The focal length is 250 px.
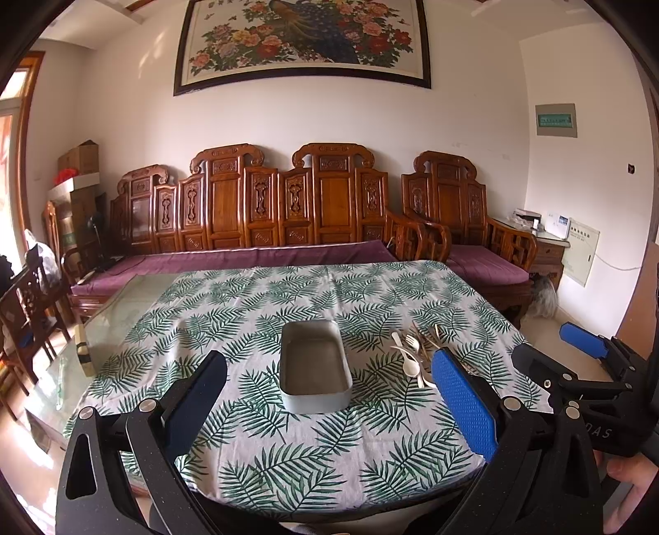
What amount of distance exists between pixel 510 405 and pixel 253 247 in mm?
1569

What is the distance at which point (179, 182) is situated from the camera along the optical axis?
1434 mm

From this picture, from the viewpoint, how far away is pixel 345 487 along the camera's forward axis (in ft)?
0.88

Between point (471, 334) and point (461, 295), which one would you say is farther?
point (461, 295)

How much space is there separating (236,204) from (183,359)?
1.25 metres

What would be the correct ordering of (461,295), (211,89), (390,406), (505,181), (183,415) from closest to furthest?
(183,415), (390,406), (461,295), (211,89), (505,181)

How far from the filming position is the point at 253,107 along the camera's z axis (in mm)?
1329

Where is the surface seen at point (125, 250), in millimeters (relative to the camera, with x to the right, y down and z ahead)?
(-1566, -232, 1472)

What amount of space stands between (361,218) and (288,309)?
105.3 cm

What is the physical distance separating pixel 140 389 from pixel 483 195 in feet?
7.07

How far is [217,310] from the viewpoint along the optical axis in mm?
683

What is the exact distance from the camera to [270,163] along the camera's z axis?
1499 millimetres

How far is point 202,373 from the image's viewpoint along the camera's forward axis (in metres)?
0.09

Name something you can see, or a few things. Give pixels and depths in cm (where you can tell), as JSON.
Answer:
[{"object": "painting", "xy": [304, 37]}, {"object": "table", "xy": [123, 304], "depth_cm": 67.8}, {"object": "grey tray", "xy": [314, 366], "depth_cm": 50.3}, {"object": "carved sofa", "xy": [263, 205], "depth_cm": 152.2}]

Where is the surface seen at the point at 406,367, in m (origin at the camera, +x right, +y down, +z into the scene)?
(0.160, 0.181, 0.488)

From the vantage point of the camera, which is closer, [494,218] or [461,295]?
[461,295]

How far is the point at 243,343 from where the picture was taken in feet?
1.84

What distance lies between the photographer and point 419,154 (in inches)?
60.23
